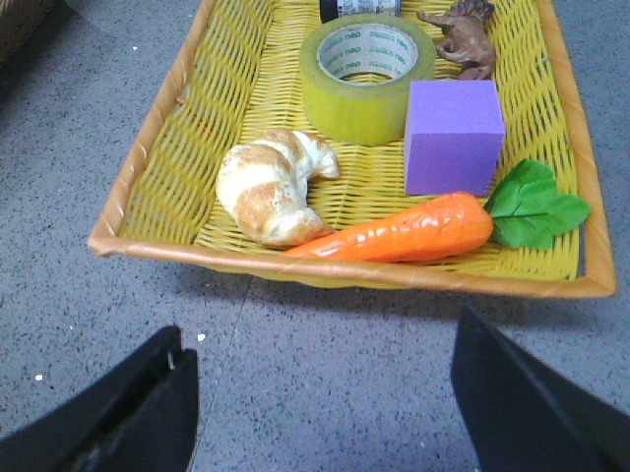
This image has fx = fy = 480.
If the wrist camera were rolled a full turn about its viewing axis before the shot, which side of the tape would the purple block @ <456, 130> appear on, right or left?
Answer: right
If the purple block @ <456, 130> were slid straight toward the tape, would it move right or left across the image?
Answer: left
